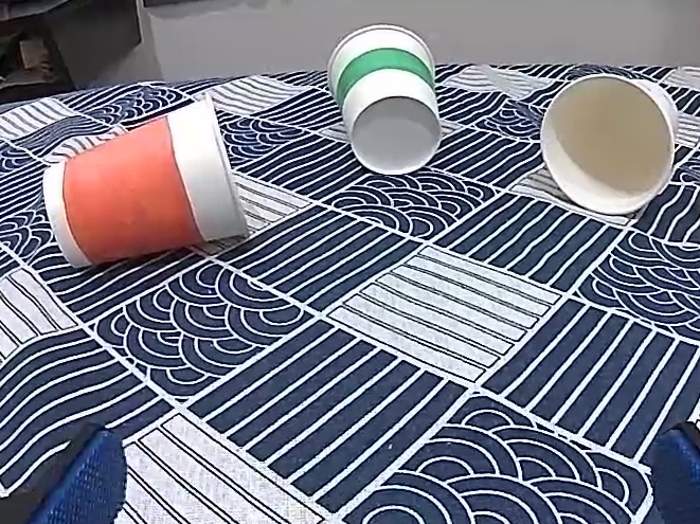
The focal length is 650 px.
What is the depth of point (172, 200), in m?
0.282
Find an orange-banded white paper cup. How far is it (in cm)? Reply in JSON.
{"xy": [147, 199], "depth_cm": 28.0}
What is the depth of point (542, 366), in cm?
23.9
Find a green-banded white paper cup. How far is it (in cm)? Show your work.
Pixel: (388, 96)
Opposite edges: (340, 113), (434, 85)
Size in the image = sqrt((434 - 340)**2 + (113 - 85)**2) = 98 px
Actual size ~ 5.8 cm
Distance = focal length * actual size / size in the image = 650 * 5.8 / 98 = 38.5 cm
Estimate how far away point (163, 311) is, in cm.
27.5
